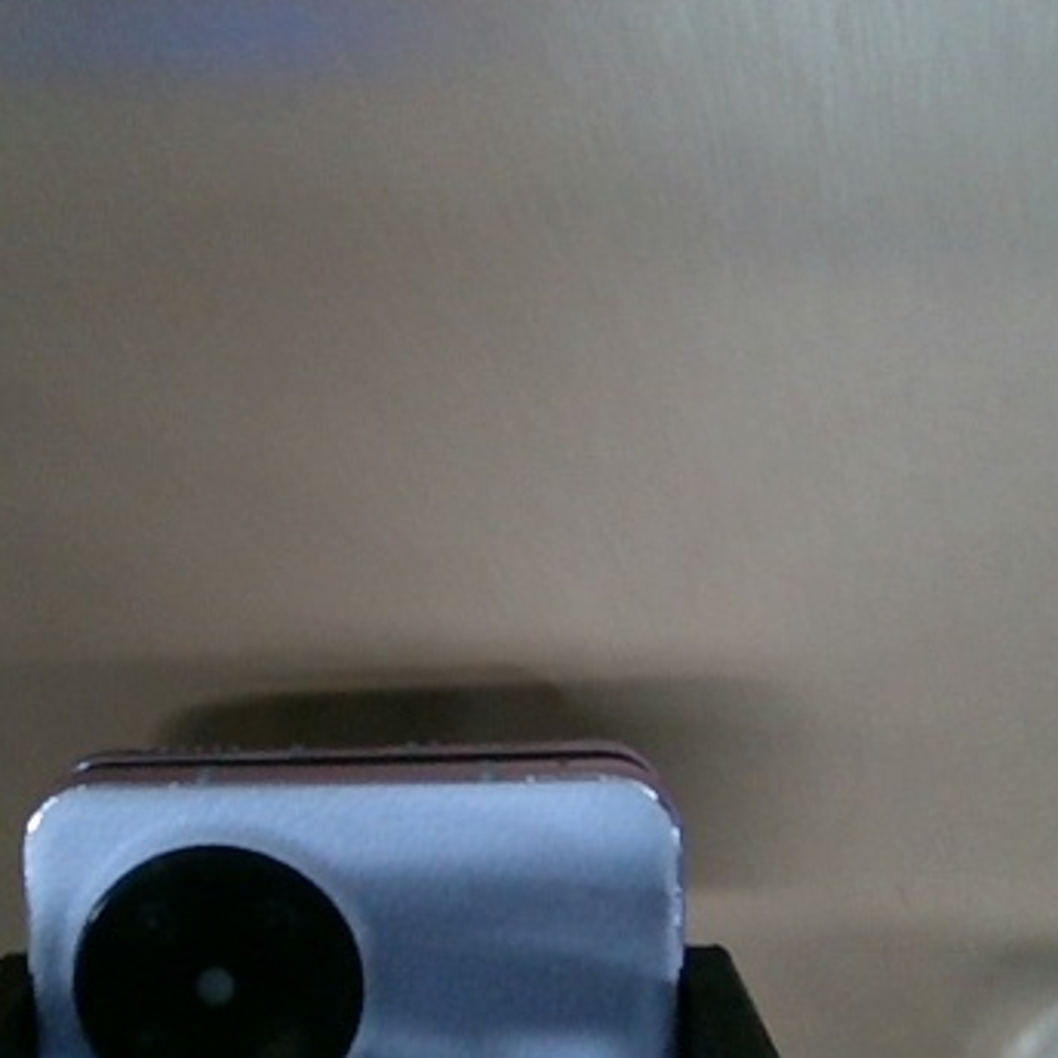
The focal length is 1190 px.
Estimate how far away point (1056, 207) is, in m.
0.132
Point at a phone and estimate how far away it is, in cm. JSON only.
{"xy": [358, 988], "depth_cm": 13.2}
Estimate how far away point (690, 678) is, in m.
0.157
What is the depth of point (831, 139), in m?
0.127
